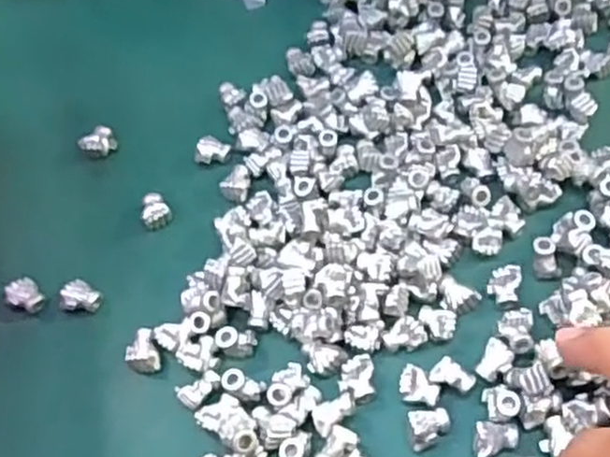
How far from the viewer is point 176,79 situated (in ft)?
1.379

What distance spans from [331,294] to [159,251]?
0.322 ft

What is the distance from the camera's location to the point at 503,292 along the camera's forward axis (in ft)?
1.023

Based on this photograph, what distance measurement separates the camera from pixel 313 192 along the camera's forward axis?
1.142 ft

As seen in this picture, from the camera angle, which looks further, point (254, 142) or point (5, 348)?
point (254, 142)

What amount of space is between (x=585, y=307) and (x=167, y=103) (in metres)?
0.249

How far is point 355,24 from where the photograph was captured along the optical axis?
0.402 meters

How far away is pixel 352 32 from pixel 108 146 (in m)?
0.147

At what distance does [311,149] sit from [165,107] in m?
0.098

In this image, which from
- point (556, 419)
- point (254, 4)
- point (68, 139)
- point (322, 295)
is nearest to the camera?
point (556, 419)

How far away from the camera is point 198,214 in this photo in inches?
14.37

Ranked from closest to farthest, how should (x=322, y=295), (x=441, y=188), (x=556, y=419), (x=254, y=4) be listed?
(x=556, y=419), (x=322, y=295), (x=441, y=188), (x=254, y=4)

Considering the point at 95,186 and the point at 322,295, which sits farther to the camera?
the point at 95,186

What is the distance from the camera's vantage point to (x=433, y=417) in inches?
11.09

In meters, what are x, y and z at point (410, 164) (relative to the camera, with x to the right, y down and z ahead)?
(0.051, -0.031, 0.349)

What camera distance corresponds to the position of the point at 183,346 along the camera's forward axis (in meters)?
0.315

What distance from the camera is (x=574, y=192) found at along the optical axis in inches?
13.25

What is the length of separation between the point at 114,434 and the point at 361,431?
0.346 ft

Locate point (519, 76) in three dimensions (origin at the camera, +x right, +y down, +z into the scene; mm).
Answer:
(113, -80, 376)

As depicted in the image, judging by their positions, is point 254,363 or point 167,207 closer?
point 254,363

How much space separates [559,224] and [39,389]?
0.245 metres

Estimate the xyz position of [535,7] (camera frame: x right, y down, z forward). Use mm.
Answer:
(130, -125, 401)

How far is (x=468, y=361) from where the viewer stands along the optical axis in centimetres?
30.4
